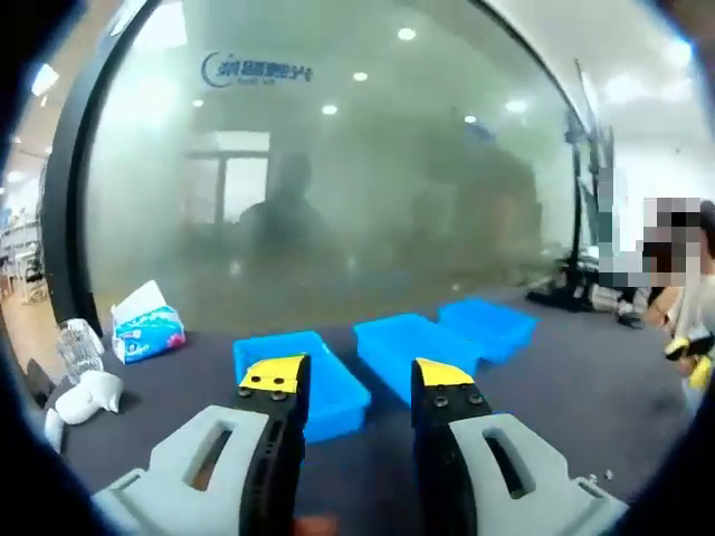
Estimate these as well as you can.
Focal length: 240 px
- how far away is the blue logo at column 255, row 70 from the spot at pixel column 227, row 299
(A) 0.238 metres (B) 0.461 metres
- B
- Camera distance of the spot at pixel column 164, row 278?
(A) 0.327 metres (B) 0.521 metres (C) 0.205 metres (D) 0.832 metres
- A
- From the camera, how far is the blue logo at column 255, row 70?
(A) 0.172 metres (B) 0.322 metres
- B
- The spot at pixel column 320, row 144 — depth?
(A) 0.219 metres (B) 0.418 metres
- B
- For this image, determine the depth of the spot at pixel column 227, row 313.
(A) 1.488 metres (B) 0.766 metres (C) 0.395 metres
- C
